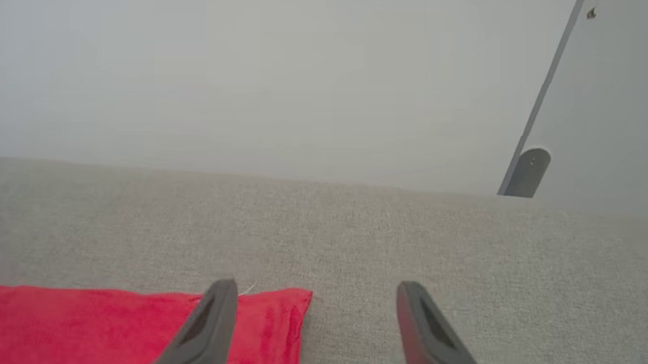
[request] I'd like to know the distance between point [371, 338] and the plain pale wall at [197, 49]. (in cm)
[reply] approximately 41 centimeters
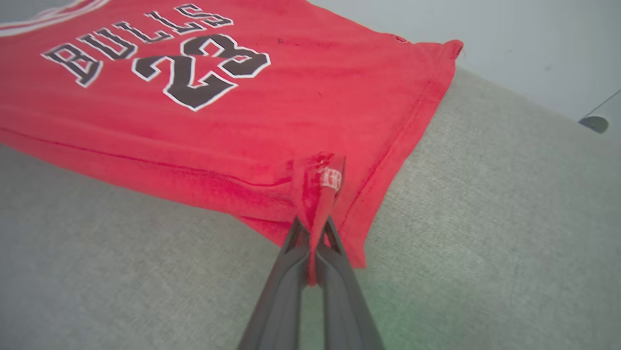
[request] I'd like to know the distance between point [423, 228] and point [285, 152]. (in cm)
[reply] approximately 10 centimeters
